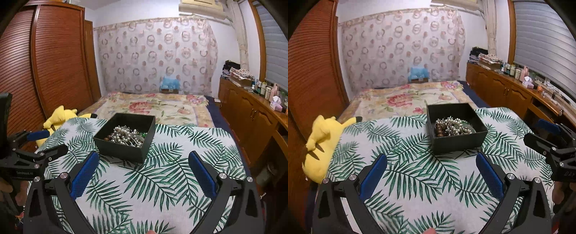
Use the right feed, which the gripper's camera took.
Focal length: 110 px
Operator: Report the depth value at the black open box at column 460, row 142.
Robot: 23.4 centimetres
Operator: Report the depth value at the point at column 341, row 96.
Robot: 91.5 centimetres
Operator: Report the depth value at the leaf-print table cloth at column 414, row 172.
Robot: 21.3 centimetres
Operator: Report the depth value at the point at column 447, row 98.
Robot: 109.2 centimetres
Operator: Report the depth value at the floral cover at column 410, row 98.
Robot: 108.6 centimetres
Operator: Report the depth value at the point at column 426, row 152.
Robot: 25.6 centimetres
